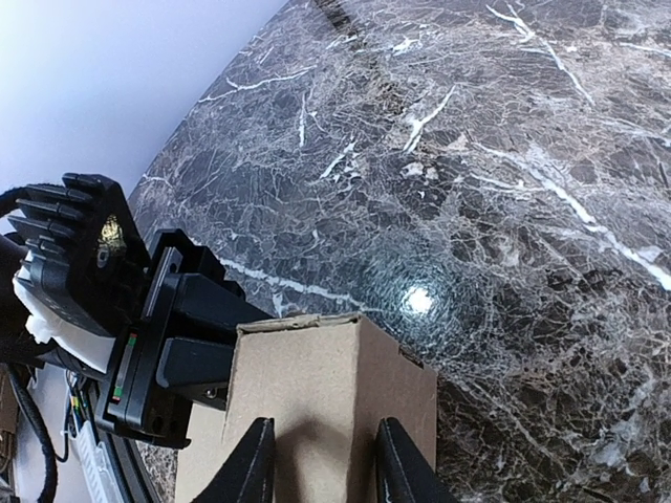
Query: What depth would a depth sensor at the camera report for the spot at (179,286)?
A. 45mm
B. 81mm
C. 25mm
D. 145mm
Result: D
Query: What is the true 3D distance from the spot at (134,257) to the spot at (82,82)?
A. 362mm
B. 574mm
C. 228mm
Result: B
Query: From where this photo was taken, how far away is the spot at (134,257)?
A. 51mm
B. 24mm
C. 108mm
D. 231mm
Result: C
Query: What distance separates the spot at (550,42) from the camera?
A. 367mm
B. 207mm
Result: B
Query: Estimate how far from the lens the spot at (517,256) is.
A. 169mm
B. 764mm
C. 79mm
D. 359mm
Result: A
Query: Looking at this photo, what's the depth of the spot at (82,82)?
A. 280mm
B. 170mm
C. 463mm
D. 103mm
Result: C
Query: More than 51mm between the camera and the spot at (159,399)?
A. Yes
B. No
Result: A
